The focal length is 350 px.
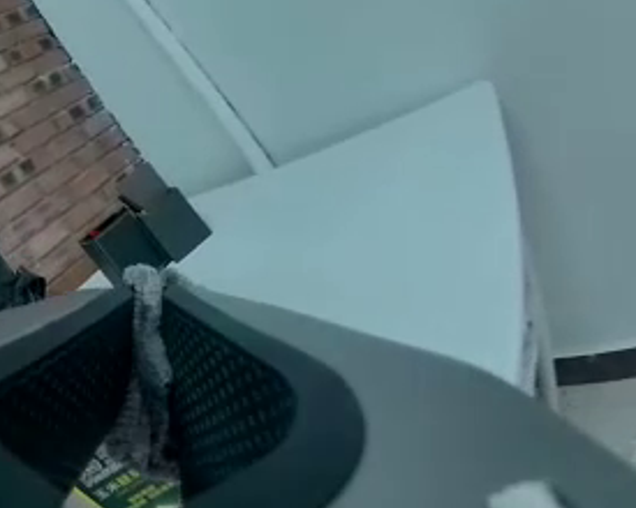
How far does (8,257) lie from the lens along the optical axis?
1.963ft

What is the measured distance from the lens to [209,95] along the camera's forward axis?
1.965ft

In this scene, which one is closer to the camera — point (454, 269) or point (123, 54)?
point (454, 269)

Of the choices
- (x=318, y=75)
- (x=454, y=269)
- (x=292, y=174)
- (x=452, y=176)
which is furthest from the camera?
(x=292, y=174)

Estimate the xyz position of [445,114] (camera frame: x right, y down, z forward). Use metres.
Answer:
(0.167, -0.159, 0.440)

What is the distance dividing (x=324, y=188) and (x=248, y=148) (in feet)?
0.83

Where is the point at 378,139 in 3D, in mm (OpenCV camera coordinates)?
(90, -153, 502)

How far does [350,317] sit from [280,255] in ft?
0.48

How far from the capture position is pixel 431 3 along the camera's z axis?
38.4 cm

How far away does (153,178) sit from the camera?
54.6 centimetres

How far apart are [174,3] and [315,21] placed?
276 millimetres

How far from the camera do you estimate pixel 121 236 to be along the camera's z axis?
491mm

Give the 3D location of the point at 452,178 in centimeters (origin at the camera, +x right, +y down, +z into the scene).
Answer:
(12.8, -6.3, 34.8)

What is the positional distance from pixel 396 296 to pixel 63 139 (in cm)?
83.4

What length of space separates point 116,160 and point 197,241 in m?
0.47

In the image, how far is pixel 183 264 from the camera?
1.725ft

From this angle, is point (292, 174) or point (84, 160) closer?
point (292, 174)

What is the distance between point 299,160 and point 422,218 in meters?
0.33

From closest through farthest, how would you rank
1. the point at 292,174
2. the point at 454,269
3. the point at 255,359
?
the point at 255,359
the point at 454,269
the point at 292,174

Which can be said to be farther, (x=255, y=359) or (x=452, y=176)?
(x=452, y=176)

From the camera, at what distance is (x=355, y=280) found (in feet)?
1.07

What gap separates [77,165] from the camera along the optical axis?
71.8cm

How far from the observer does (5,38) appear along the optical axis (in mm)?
519
